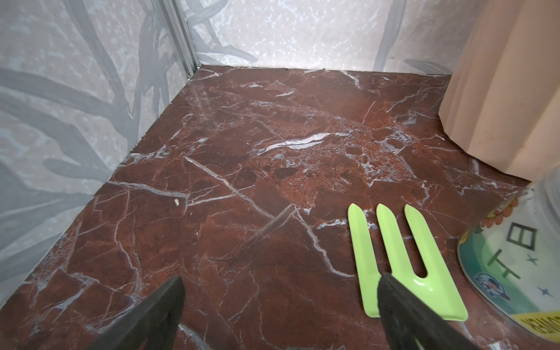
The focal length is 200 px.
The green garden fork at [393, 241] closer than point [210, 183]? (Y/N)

Y

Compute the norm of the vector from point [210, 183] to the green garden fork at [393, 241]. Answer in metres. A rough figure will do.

0.19 m

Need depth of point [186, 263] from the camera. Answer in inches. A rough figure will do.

7 in

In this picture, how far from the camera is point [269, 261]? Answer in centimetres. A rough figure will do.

17 cm

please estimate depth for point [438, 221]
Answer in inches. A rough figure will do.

7 in

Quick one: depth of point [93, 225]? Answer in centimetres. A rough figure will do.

20 cm

